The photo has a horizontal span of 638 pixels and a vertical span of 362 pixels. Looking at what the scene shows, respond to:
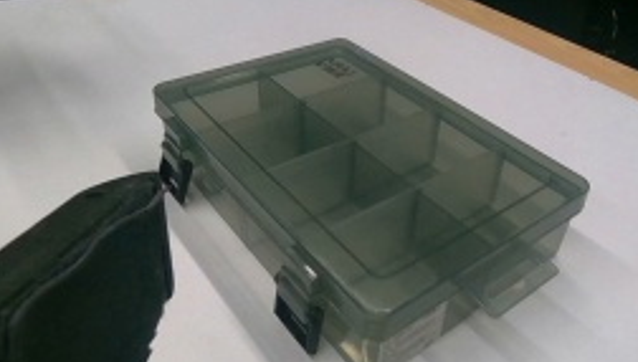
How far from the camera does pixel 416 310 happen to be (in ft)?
0.649

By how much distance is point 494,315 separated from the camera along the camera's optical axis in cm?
20.3

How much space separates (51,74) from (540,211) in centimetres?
35.5

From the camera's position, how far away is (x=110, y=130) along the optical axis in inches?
14.27

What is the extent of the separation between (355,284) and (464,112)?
0.143 meters

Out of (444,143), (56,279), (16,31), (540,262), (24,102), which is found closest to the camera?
(56,279)

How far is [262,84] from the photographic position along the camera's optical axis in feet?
1.119

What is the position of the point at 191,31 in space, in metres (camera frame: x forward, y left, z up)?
(0.487, 0.109, 0.130)

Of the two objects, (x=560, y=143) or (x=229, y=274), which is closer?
(x=229, y=274)

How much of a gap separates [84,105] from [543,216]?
30.4 cm

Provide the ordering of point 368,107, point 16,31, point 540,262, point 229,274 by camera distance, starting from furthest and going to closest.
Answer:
1. point 16,31
2. point 368,107
3. point 229,274
4. point 540,262

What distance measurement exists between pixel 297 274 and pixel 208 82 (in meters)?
0.152

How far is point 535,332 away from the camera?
0.774 feet

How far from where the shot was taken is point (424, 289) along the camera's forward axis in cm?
19.8

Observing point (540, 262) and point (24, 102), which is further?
point (24, 102)

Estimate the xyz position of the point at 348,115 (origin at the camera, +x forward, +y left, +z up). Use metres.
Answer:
(0.338, -0.019, 0.041)

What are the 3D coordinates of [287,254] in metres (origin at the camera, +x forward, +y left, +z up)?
(0.220, 0.011, -0.028)

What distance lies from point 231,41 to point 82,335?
1.412ft

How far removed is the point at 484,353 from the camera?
229 millimetres

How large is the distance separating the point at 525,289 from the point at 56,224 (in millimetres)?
184

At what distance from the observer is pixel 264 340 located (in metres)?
0.237

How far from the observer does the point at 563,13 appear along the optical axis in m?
1.439

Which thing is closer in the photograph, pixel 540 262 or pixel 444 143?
pixel 540 262
